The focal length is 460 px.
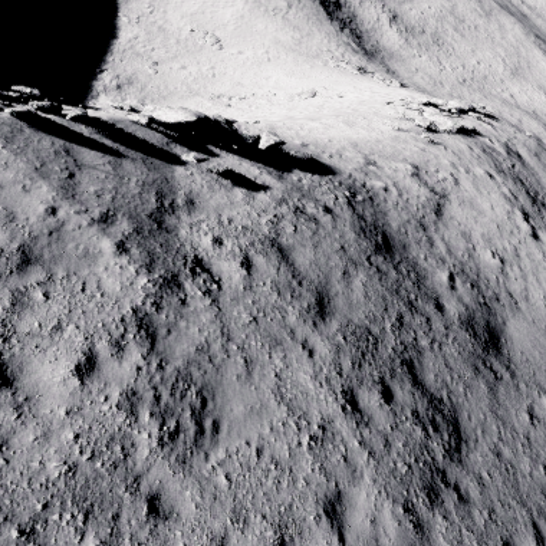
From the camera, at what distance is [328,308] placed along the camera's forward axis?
34.5ft

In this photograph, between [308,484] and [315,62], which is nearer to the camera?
[308,484]

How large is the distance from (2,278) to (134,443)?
11.2ft

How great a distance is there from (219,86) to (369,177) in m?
37.9

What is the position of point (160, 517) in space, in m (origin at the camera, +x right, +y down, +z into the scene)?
(-1.47, 3.27, 6.34)

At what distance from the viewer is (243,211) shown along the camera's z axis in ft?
39.3

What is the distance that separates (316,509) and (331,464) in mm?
819

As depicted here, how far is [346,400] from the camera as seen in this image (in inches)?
355

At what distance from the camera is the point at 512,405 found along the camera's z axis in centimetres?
1118

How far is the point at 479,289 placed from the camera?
14.3 meters

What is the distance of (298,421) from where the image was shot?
8211 millimetres

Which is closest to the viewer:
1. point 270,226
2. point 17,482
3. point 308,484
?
point 17,482

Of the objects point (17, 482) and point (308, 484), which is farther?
point (308, 484)

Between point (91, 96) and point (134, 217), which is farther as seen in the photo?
point (91, 96)

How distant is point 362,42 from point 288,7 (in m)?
13.5

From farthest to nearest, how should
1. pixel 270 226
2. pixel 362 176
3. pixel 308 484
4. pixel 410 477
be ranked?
pixel 362 176 > pixel 270 226 > pixel 410 477 > pixel 308 484

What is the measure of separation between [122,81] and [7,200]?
44.3 metres

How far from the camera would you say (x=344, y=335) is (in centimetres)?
1016

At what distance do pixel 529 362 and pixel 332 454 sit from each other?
316 inches

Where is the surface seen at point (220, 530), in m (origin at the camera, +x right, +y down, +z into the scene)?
(-0.70, 3.60, 6.54)

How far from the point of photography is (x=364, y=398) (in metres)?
9.22

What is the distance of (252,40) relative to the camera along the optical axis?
2343 inches

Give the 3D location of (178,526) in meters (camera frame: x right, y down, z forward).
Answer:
(-1.23, 3.41, 6.36)
